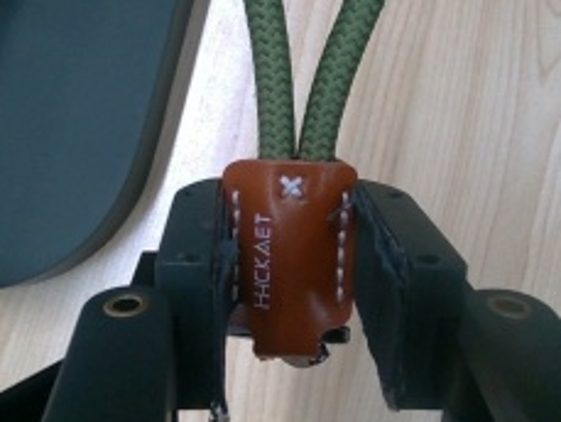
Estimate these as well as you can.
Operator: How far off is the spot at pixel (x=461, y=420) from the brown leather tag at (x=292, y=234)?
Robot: About 40 millimetres apart.
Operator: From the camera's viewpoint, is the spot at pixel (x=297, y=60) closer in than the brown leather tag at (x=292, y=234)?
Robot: no
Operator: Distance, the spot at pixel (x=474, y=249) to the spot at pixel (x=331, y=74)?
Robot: About 172 millimetres, straight-line.
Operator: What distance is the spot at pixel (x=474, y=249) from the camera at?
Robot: Looks like 247 millimetres.
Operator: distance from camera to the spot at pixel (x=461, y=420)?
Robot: It's 77 millimetres away.
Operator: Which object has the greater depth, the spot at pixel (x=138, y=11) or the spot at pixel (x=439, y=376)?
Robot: The spot at pixel (x=138, y=11) is the more distant one.
